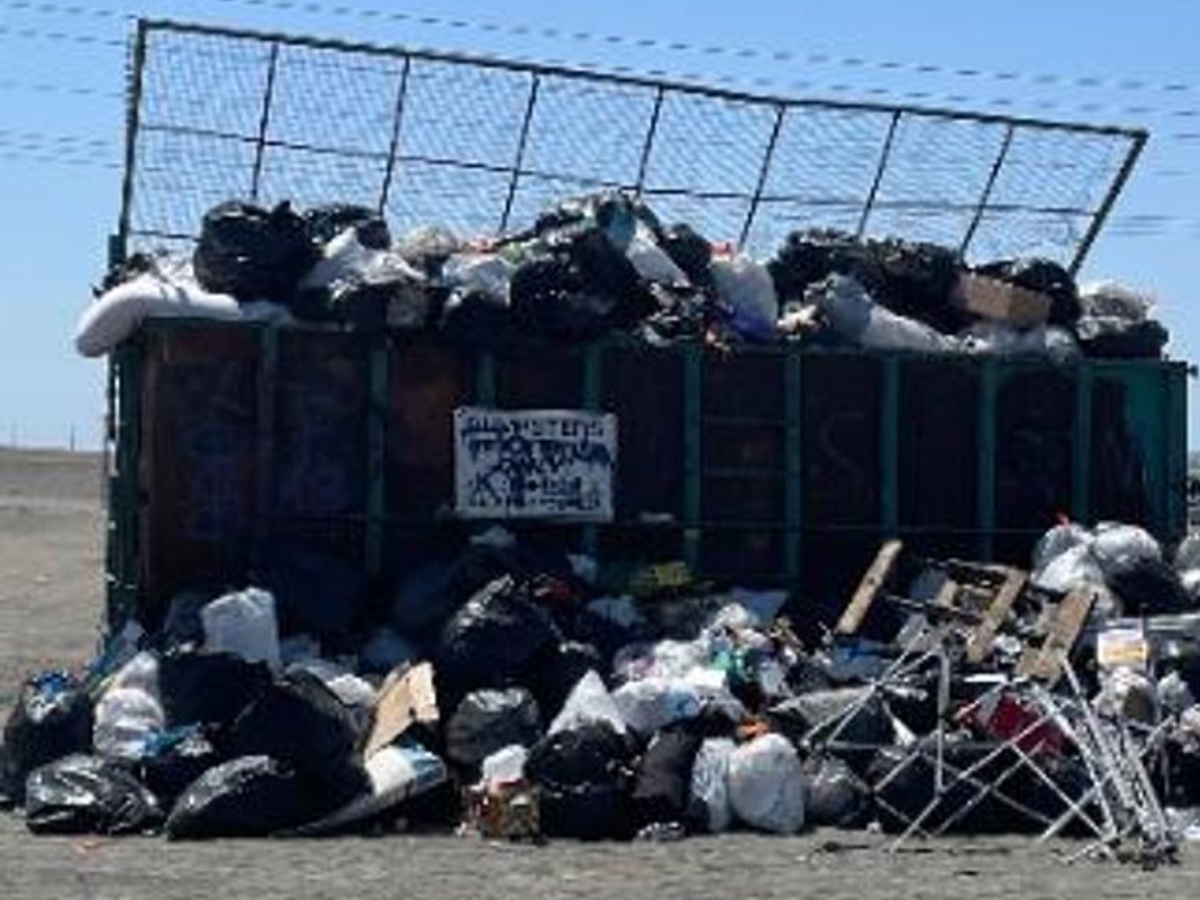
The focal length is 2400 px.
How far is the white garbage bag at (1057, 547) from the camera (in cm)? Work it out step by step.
Opposite edges: (1030, 566), (1086, 529)
Actual size ≈ 37.0 cm
Apparent size = √((1086 - 1030)² + (566 - 529)²) = 67 px
Distance from the camera = focal length · actual size / apparent size = 2400 · 37.0 / 67 = 1325.4 cm
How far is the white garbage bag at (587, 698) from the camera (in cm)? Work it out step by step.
Opposite edges: (547, 730), (627, 729)
Actual size ≈ 36.7 cm
Apparent size = √((627 - 547)² + (730 - 729)²) = 80 px
Distance from the camera = focal length · actual size / apparent size = 2400 · 36.7 / 80 = 1101.0 cm
